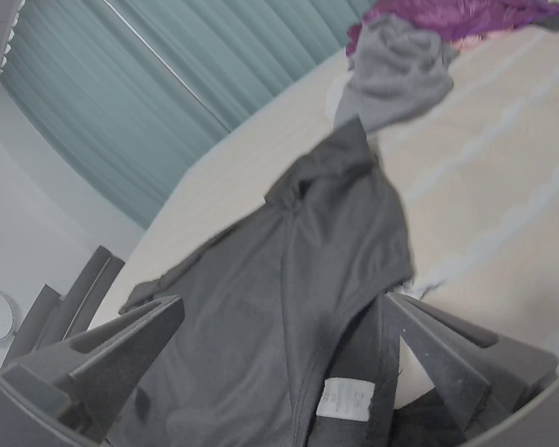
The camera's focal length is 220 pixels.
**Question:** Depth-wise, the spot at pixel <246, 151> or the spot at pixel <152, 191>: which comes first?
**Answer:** In the depth comparison of the spot at pixel <246, 151> and the spot at pixel <152, 191>, the closer one is the spot at pixel <246, 151>.

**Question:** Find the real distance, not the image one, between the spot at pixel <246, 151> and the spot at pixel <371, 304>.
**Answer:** The vector from the spot at pixel <246, 151> to the spot at pixel <371, 304> has a length of 0.604 m.

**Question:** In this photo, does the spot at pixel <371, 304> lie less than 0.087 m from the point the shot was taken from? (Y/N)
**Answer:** N

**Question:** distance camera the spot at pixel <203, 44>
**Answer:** Seen from the camera, the spot at pixel <203, 44> lies at a depth of 1.097 m.

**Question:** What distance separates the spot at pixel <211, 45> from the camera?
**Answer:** The spot at pixel <211, 45> has a depth from the camera of 1.106 m.

